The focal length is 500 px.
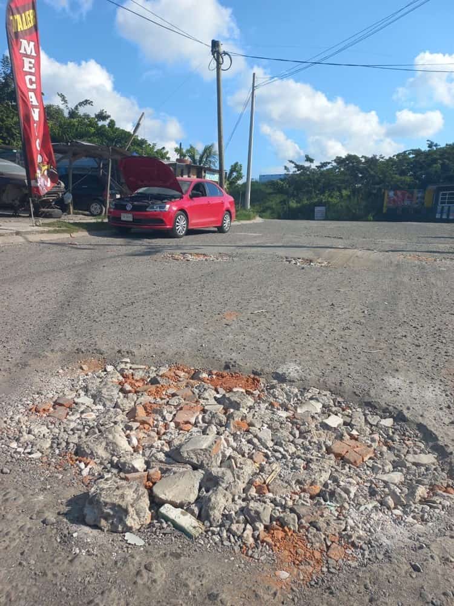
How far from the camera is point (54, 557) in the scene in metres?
2.00

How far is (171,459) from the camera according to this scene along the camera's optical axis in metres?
2.68

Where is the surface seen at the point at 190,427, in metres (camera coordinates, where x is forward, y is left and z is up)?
(3.01, 0.22, -0.74)

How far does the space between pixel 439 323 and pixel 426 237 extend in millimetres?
11062

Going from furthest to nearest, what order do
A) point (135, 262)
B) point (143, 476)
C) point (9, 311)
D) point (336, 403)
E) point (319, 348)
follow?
point (135, 262)
point (9, 311)
point (319, 348)
point (336, 403)
point (143, 476)

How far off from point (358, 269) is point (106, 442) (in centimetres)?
678

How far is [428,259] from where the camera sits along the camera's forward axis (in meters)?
10.2

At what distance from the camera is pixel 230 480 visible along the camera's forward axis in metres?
2.45

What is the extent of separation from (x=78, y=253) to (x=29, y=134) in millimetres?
3699

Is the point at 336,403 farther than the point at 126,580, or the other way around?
the point at 336,403

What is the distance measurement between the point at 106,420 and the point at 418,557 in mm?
1836

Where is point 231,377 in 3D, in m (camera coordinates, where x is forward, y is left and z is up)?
(3.79, -0.03, -0.56)

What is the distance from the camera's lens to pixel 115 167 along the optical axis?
1884 cm

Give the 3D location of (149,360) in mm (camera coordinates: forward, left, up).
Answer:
(4023, 618, -458)

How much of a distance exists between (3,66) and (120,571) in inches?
1478

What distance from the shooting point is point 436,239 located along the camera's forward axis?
15.0m

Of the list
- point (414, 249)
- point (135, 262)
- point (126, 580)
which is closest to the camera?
point (126, 580)

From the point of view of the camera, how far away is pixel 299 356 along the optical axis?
4.21 m

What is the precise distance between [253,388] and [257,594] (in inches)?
71.1

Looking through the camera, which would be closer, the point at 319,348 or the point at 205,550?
the point at 205,550

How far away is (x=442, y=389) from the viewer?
365 centimetres

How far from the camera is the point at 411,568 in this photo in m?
2.04
